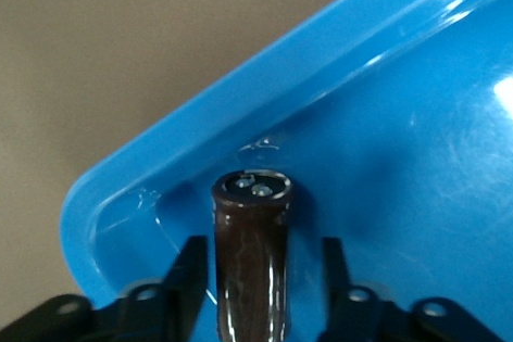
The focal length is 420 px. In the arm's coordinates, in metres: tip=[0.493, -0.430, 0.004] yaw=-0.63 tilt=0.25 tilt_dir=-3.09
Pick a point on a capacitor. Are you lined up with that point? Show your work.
Capacitor: pixel (251, 257)
Where the gripper would land: (262, 274)
Gap right in the image: about 0.002 m
Gap up in the image: about 0.020 m
Image right, in the arm's axes = (cos(yaw), sin(yaw)) = (cos(-0.63), sin(-0.63)) = (0.808, -0.589)
Image up, in the arm's axes = (-sin(yaw), cos(yaw)) = (0.589, 0.808)
Move = gap right * image right + gap up * image up = 0.002 * (0.808, -0.589) + 0.020 * (0.589, 0.808) = (0.013, 0.015) m
Goal = tip + move = (0.493, -0.430) + (0.013, 0.015) = (0.506, -0.415) m
Distance to move = sqrt(0.013^2 + 0.015^2) = 0.01985 m
Lined up (within 0.02 m)? 0.01985 < 0.02, so yes
